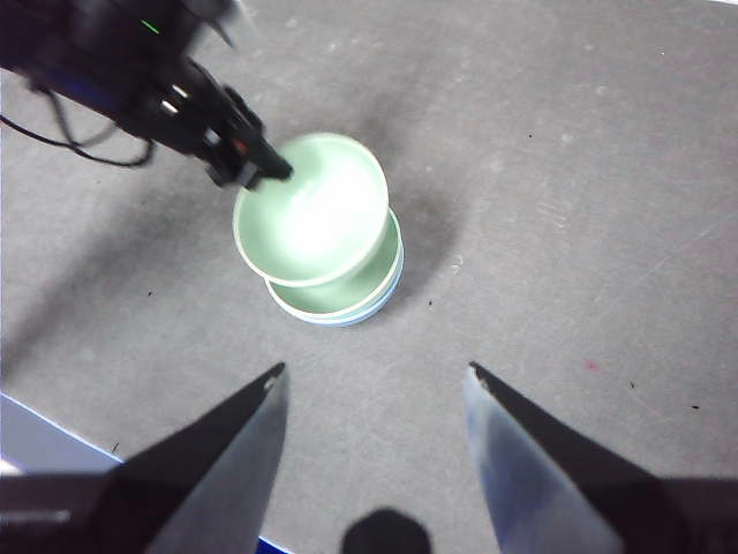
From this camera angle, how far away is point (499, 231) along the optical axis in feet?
1.79

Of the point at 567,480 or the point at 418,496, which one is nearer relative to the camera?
the point at 567,480

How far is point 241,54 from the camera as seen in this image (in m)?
0.71

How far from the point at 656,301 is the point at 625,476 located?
474mm

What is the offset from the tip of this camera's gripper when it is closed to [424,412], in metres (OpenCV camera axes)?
(0.043, 0.099, 0.339)

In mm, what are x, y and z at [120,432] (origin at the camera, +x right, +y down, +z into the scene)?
(-243, 148, 493)

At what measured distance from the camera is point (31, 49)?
274mm

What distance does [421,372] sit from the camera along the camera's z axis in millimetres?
490

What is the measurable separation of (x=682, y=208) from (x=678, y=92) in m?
0.16

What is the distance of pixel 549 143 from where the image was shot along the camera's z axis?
58.9cm

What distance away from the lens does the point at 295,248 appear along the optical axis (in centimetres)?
41.4

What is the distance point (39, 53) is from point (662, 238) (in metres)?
0.53

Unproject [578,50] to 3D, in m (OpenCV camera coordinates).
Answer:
(0.247, -0.278, 0.645)

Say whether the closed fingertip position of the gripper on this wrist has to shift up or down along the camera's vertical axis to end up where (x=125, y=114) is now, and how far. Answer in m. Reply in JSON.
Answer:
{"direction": "up", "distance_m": 0.125}

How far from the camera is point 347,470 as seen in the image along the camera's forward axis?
0.46 metres

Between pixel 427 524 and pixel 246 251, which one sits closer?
pixel 246 251

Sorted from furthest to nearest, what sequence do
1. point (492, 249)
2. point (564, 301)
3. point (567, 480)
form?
point (492, 249) > point (564, 301) > point (567, 480)

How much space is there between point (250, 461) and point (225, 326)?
0.45 metres

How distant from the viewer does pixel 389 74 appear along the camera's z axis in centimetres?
66.3

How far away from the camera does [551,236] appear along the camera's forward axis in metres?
0.54

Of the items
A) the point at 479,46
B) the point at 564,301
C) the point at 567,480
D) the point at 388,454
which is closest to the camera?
the point at 567,480

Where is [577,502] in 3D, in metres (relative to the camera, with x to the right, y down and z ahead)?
(0.030, 0.034, 0.078)

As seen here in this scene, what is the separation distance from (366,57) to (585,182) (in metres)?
0.33

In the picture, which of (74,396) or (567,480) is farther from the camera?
(74,396)

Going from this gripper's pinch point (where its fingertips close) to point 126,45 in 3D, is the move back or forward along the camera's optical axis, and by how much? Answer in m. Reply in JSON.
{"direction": "forward", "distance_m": 0.160}

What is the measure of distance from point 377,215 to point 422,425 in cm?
20.0

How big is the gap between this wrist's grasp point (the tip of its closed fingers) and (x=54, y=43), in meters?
0.27
